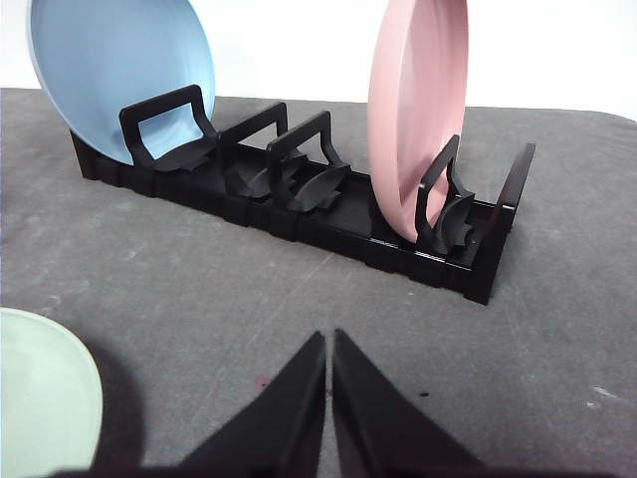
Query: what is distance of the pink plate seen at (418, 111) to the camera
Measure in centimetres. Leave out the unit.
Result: 37.4
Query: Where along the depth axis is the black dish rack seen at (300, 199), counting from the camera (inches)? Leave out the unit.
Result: 15.1
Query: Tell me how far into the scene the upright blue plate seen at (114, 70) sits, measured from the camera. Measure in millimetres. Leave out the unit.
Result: 430
